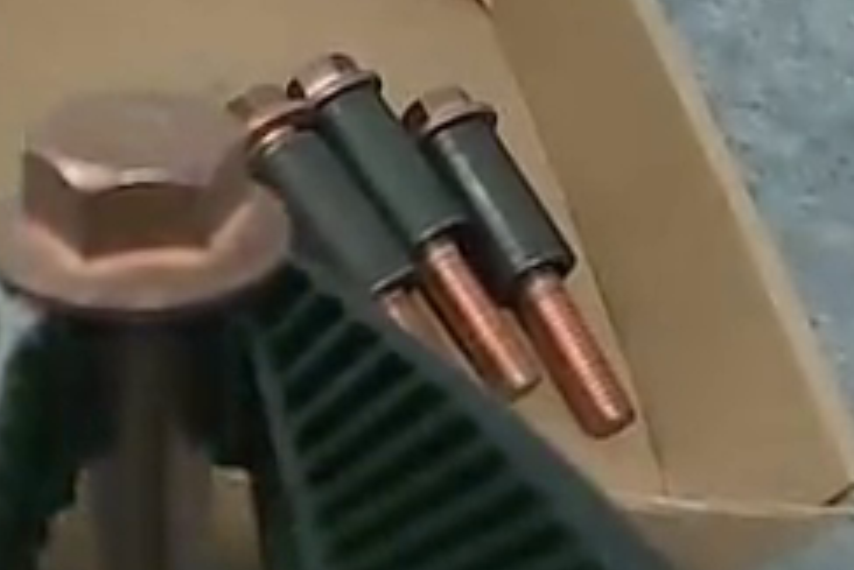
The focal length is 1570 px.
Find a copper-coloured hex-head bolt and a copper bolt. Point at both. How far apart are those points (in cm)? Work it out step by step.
Copper-coloured hex-head bolt: at (516, 232), depth ≈ 30.1 cm
Copper bolt: at (484, 337), depth ≈ 29.1 cm
Offset in the image plane ≈ 2.0 cm
Depth offset = 30.1 - 29.1 = 1.0 cm
Total distance = √(offset in the image plane² + depth offset²) = √(2.0² + 1.0²) = 2.2 cm
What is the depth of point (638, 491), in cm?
28.9
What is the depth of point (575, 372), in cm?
29.4
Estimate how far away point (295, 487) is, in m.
0.10
